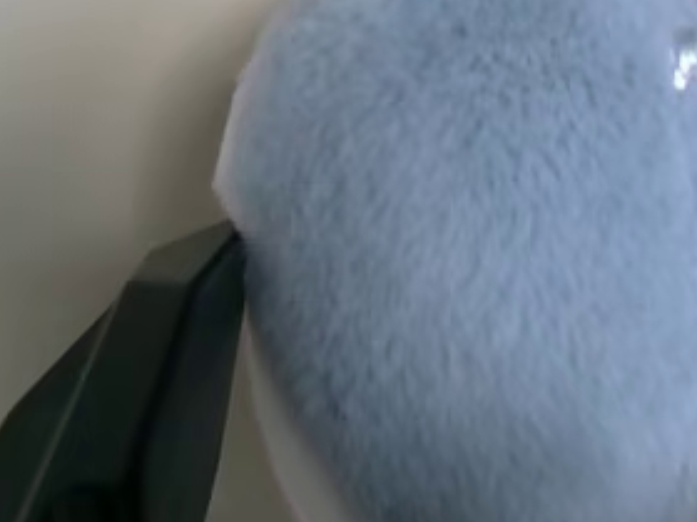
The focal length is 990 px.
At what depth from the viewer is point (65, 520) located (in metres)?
0.08

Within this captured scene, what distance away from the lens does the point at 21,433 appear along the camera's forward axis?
85mm

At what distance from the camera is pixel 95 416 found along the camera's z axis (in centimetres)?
8.6

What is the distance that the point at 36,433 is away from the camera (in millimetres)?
85
